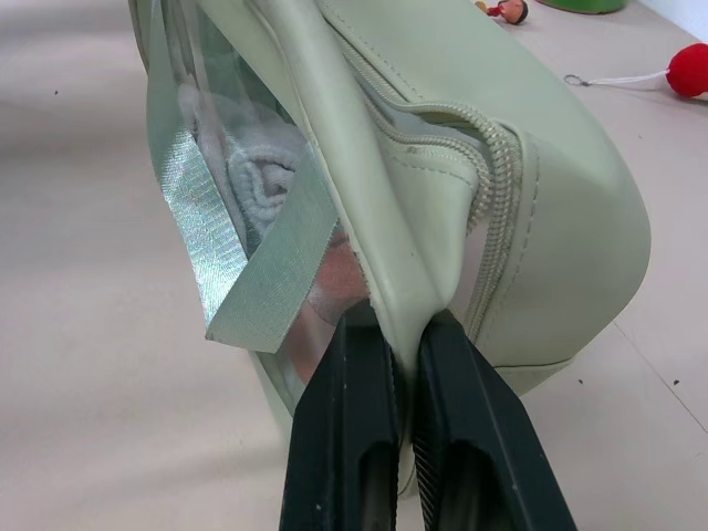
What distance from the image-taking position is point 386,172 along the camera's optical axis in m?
0.084

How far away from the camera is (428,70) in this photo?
0.103 meters

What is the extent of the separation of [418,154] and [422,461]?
2.29 inches

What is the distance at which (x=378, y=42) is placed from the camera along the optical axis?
0.346 ft

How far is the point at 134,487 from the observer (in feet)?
0.569

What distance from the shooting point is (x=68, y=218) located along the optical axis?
0.823 ft

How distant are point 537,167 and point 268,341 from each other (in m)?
0.095

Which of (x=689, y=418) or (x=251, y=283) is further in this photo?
(x=689, y=418)

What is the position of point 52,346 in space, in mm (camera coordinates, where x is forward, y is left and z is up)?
(204, 141, -37)

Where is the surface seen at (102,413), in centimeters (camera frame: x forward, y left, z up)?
(18.8, 10.8, -6.4)

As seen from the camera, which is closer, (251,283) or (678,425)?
(251,283)

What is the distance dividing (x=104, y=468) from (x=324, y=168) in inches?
6.53

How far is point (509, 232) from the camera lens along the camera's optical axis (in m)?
0.090

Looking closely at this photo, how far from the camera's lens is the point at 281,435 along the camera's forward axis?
0.629 ft

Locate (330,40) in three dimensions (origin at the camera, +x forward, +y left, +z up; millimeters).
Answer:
(91, 4, 48)

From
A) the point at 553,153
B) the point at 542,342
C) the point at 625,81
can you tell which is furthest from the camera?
the point at 625,81

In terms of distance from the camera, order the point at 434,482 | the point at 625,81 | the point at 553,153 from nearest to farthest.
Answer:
the point at 434,482
the point at 553,153
the point at 625,81

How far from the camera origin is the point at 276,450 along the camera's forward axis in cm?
18.8

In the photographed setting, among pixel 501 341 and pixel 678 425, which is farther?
pixel 678 425

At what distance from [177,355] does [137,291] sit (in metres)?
0.045

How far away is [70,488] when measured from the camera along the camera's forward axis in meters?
0.170

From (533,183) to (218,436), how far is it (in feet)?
0.542

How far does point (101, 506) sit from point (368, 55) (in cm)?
18.7
